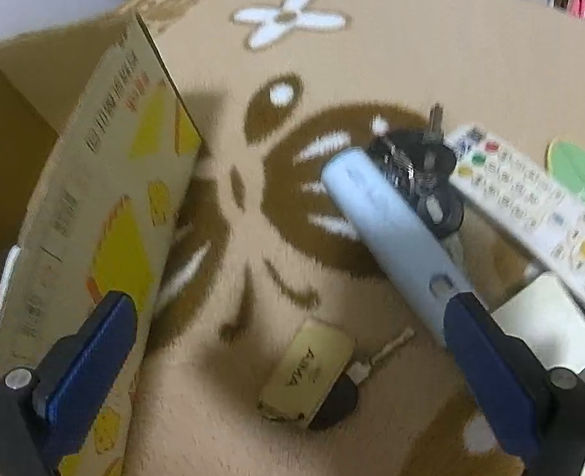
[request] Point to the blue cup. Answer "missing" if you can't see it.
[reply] missing
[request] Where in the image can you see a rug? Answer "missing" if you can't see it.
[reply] (483, 69)
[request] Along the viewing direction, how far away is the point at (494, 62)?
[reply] 23.8 cm
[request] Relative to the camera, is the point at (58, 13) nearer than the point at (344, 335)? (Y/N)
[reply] N
